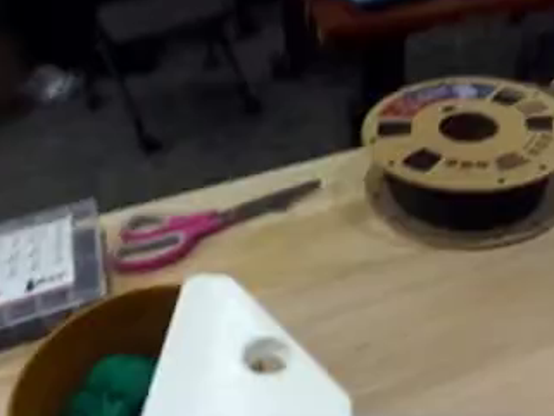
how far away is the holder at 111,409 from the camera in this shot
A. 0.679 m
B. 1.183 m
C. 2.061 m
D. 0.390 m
D.
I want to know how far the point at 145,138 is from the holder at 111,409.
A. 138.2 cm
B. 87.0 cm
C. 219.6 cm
C.
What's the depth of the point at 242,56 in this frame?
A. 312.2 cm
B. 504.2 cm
A.
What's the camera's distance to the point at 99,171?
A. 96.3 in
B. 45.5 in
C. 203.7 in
A.
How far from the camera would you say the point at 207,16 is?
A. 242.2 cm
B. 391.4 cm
A.
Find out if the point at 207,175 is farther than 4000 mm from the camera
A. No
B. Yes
A.
